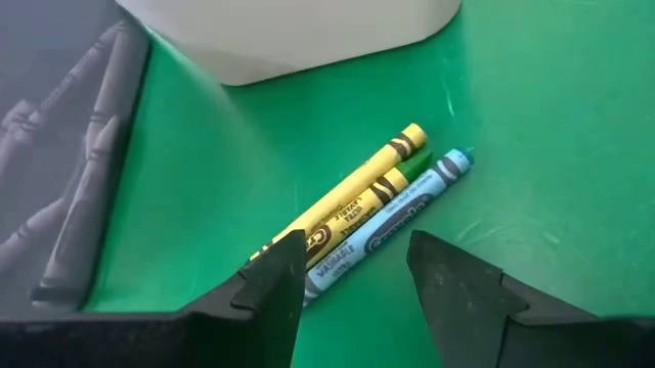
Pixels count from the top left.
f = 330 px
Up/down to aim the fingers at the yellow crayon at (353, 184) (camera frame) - up
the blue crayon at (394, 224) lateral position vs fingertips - right by 1.1cm
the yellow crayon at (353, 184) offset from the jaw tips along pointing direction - 1.2cm
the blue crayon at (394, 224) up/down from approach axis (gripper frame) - up by 0.7cm
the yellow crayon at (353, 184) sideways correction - left by 0.2cm
